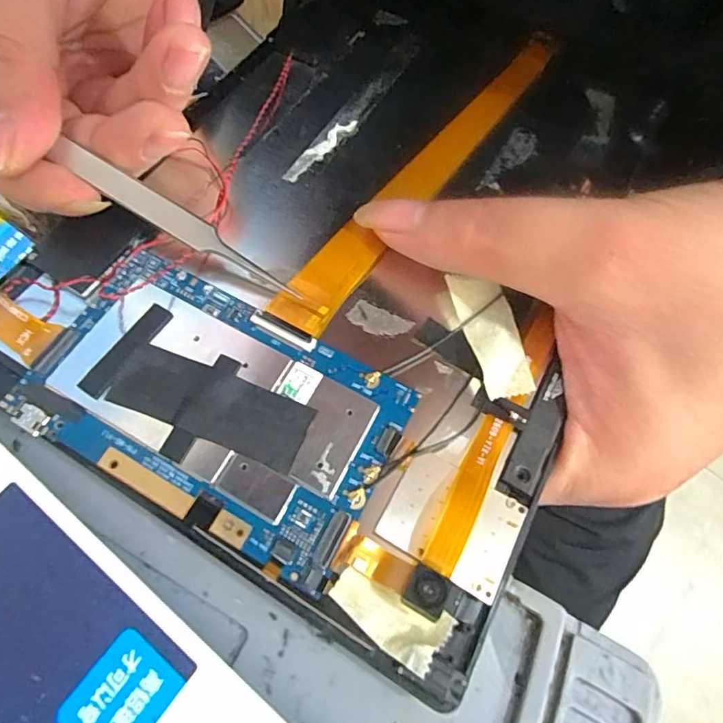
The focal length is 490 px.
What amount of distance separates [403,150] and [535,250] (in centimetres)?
7.3

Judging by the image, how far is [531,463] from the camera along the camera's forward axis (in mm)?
128

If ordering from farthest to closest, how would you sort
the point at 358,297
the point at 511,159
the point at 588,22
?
the point at 588,22 > the point at 511,159 > the point at 358,297

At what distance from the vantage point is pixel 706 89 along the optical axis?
0.645 ft

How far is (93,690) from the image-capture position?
0.331 ft

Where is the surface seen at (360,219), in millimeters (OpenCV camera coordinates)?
(-1, -43, 147)

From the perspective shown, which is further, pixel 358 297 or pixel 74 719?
pixel 358 297

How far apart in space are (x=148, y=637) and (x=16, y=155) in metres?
0.126

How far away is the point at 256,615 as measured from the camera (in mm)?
117

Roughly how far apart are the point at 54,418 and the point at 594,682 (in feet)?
0.479

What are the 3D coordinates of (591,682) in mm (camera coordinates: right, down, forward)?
(53, 75, 123)

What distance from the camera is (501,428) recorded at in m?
0.132

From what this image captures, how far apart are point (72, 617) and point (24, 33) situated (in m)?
0.146

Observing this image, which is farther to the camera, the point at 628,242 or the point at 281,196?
the point at 281,196

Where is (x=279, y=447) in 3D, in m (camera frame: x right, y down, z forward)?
(-0.021, 0.021, 0.120)

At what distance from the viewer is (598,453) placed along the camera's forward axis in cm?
12.9

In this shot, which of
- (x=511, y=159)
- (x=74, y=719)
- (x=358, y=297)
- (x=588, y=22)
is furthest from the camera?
(x=588, y=22)

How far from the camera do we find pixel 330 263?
147 mm

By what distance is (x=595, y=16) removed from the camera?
8.24 inches

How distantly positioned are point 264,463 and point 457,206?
86 millimetres

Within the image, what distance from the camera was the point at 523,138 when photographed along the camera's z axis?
18.3 centimetres

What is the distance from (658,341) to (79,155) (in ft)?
0.533

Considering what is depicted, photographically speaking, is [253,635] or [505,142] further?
[505,142]
